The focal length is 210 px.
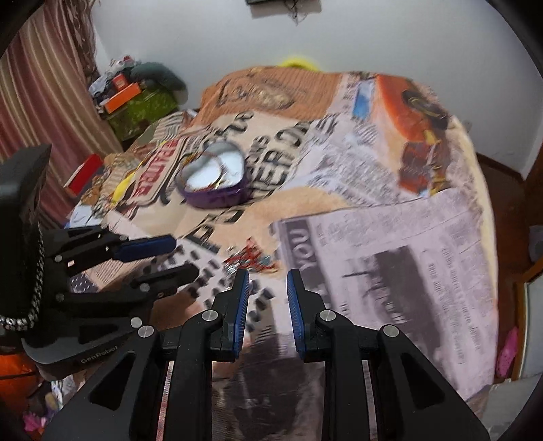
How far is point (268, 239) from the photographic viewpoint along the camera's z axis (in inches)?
7.35

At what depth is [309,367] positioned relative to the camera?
0.111 metres

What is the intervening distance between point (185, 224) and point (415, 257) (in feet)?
0.887

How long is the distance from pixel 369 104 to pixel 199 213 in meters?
0.526

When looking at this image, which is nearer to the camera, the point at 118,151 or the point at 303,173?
the point at 303,173

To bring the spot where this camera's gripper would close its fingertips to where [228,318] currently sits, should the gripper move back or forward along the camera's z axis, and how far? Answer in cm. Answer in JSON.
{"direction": "back", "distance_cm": 5.0}

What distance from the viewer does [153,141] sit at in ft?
2.963

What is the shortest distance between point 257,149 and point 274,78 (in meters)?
0.439

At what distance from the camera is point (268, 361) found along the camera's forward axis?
0.116 metres

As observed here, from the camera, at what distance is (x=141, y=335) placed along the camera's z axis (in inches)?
2.41

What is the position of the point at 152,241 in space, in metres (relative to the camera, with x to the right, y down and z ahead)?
(-0.094, 0.014, 0.158)

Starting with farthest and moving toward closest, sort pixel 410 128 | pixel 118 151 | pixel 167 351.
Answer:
pixel 118 151 → pixel 410 128 → pixel 167 351

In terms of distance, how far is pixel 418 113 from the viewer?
0.368 meters

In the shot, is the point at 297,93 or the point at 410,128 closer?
the point at 410,128

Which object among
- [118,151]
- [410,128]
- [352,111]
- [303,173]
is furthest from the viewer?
[118,151]

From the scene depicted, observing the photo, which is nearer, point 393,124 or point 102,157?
point 393,124

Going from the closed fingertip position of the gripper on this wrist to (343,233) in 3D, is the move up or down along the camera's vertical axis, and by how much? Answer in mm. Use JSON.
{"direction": "up", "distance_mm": 28}

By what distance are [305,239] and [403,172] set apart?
0.196 metres

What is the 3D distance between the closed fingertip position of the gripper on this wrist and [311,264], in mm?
55

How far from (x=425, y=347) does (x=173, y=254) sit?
238 millimetres

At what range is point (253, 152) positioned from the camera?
0.300 m

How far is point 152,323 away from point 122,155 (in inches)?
39.68

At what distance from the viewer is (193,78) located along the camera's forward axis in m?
1.273

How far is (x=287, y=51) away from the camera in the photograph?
95.9 cm

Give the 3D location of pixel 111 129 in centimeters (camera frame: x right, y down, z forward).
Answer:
(-130.7, -81.1, 129.6)

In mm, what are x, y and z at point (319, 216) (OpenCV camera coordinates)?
(54, -7, 202)

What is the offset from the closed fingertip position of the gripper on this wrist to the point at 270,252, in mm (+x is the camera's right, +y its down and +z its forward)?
(4, -13, 49)
